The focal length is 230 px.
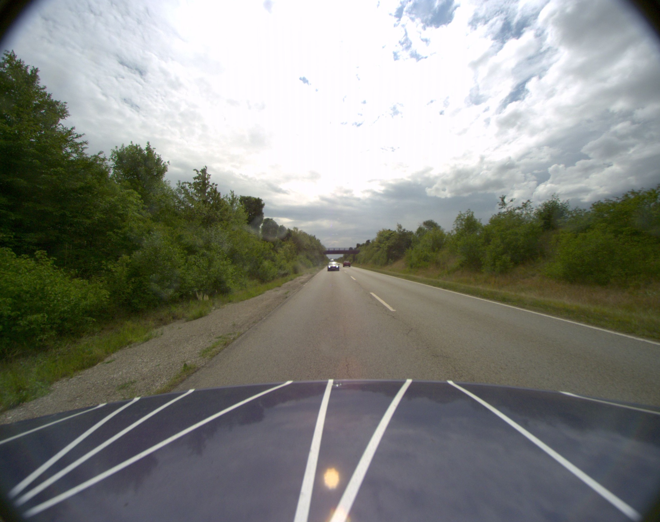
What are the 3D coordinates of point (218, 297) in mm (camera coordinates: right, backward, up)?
(-5347, -10963, -1609)

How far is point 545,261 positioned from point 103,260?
19806 millimetres

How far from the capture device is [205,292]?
10841mm

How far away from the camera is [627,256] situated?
8587mm

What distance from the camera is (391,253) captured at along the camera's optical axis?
1691 inches

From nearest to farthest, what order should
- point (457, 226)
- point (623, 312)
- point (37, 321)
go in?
point (37, 321) < point (623, 312) < point (457, 226)

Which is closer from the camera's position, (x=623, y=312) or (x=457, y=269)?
(x=623, y=312)

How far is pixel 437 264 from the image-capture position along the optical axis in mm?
22980

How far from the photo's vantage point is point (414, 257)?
28.5 m

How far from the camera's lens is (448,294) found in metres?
10.6

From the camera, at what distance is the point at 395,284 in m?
15.0

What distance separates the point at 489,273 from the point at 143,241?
17406mm

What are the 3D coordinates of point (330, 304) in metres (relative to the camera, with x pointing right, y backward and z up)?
(-0.01, -8.80, -1.56)

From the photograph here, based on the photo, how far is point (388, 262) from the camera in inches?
1683

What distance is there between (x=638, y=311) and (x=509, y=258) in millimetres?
7418

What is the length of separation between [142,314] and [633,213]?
1828 centimetres

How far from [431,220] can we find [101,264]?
201 feet

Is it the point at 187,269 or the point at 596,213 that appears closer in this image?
the point at 187,269

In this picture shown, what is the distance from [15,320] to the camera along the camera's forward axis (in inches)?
160

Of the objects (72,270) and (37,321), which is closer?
(37,321)

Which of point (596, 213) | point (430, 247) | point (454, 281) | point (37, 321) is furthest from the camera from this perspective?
point (430, 247)

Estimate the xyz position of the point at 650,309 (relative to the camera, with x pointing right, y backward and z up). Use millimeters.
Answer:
(8986, -6524, -1283)

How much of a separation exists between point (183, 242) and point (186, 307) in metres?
2.64
